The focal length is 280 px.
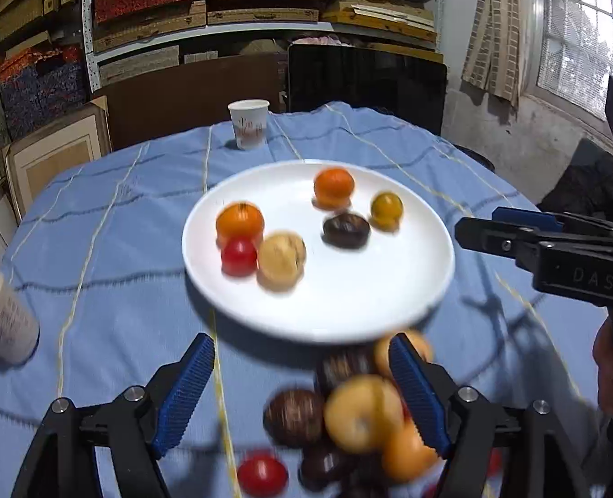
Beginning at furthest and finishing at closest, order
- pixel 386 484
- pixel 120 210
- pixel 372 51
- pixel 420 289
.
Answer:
pixel 372 51 > pixel 120 210 > pixel 420 289 > pixel 386 484

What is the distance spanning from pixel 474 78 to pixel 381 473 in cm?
176.6

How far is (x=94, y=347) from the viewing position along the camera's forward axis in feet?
0.590

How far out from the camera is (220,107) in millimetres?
1151

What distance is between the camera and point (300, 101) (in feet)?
4.010

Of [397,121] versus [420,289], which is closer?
[420,289]

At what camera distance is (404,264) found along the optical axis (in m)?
0.262

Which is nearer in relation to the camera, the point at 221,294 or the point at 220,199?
the point at 221,294

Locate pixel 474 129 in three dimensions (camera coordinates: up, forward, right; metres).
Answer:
(0.747, 1.390, 1.028)

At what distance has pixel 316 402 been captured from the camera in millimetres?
149

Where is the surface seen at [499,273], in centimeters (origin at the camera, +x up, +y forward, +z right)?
(-2.4, 26.2, 21.7)

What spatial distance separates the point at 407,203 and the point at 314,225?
0.113 m

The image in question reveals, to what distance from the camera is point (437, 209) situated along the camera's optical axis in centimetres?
34.7

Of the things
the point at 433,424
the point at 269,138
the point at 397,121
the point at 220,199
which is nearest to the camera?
the point at 433,424

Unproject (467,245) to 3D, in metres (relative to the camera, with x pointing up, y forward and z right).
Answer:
(0.003, 0.144, 0.093)

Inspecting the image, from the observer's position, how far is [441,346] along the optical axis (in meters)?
0.202

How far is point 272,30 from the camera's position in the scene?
107.5 centimetres

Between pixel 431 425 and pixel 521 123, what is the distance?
1.664 m

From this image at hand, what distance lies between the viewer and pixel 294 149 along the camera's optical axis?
0.480m

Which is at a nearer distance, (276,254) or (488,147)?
(276,254)

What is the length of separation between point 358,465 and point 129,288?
245mm

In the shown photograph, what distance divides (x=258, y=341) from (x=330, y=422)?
93mm

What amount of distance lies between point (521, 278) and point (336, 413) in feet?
0.884
